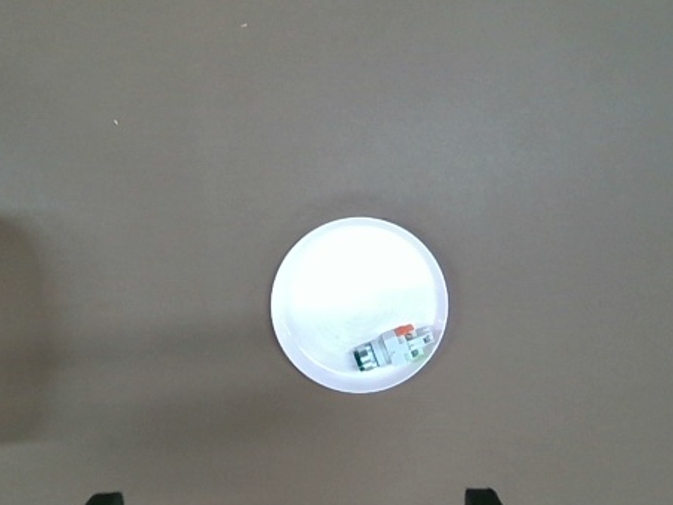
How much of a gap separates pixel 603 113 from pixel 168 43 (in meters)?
0.457

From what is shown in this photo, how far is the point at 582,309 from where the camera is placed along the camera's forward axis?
2.016 ft

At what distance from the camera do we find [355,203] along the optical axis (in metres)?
0.615

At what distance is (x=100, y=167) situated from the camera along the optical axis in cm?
61.7

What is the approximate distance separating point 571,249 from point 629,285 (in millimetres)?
74

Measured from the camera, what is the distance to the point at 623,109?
606 millimetres

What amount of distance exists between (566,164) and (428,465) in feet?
1.168

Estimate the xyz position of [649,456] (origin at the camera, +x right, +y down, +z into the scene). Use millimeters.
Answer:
(347, 225, 620)

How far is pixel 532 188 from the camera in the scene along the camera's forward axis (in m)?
0.611

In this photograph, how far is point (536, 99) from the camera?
60.7cm

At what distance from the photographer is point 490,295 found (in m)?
0.616

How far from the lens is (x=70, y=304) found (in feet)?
2.046

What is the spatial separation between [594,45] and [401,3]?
20.3cm

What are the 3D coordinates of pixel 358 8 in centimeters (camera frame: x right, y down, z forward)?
(2.2, -25.0, 60.7)

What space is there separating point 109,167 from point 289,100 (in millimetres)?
204

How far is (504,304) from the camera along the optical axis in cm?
61.6

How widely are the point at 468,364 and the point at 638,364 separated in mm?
184

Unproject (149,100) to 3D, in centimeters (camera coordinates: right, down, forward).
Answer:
(-19.6, -15.9, 61.4)
